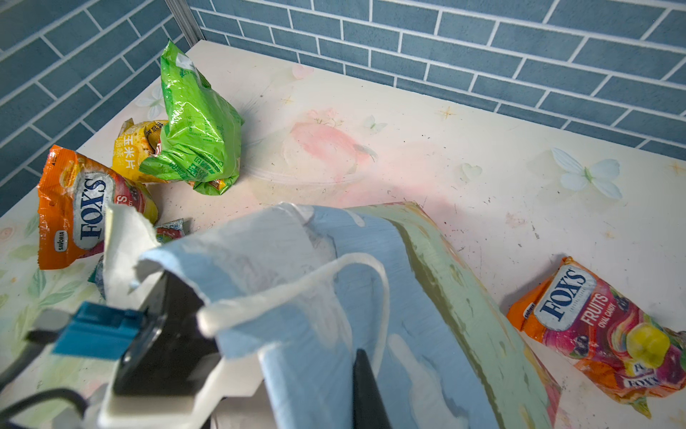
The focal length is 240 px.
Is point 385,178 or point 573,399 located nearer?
point 573,399

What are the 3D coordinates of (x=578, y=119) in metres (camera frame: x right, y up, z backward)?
(0.428, 0.177, -0.444)

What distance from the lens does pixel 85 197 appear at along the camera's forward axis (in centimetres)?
30.4

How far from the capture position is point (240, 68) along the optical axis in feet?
1.893

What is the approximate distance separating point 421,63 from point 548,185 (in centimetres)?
31.3

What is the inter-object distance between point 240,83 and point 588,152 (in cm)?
70.7

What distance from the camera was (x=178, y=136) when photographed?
1.129 ft

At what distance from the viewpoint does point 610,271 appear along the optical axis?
0.337 meters

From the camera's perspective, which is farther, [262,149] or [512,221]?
[262,149]

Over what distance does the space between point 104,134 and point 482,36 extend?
2.447 feet

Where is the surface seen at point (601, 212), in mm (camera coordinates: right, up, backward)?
(399, 15, -376)

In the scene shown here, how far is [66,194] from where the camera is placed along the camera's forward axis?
290 mm

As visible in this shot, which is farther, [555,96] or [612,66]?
[555,96]

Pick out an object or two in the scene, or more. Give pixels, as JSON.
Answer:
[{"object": "white cord handle", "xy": [386, 292]}]

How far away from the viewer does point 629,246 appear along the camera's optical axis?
0.351 meters

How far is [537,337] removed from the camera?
0.283 m

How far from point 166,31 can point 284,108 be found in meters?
0.401

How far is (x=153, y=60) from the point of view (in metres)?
0.596
